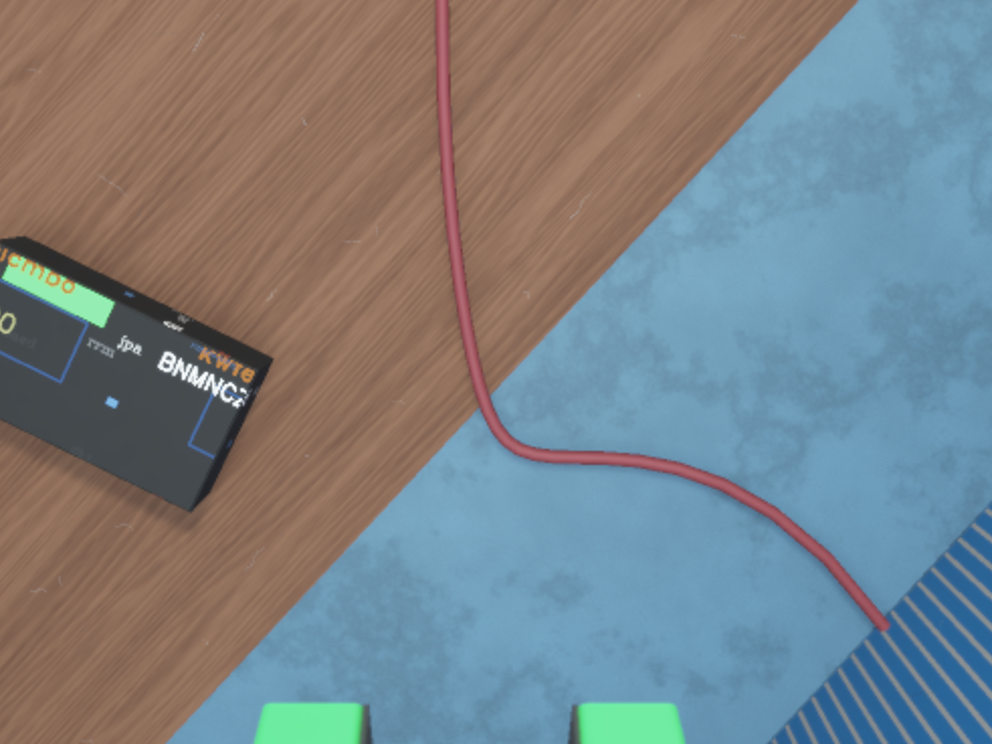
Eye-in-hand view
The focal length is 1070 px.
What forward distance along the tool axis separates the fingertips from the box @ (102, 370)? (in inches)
9.0
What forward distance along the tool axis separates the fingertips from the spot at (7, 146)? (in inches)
11.5
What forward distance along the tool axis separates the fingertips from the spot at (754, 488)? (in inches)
8.6
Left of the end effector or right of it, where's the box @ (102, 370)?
left
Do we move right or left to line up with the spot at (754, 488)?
right
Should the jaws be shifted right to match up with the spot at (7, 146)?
No
